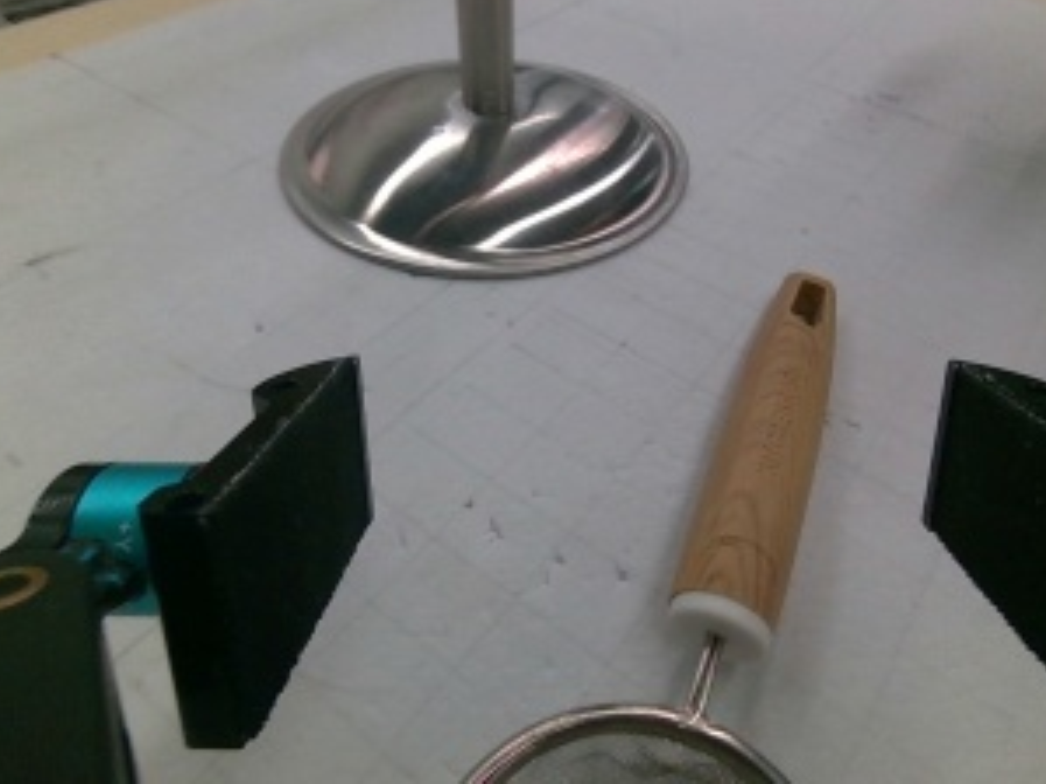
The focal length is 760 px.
Operator: To get the handle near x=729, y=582 to the small metal strainer, which way does it have to go in the frame: down or up?
[a] up [b] down
Robot: [b]
Operator: Is a finger opening of 3.3 cm wide enough for the handle?
[a] No [b] Yes
Robot: [b]
Operator: Toward which side of the image, left or right, must the handle move to be horizontally centred?
[a] left [b] right
Robot: [a]
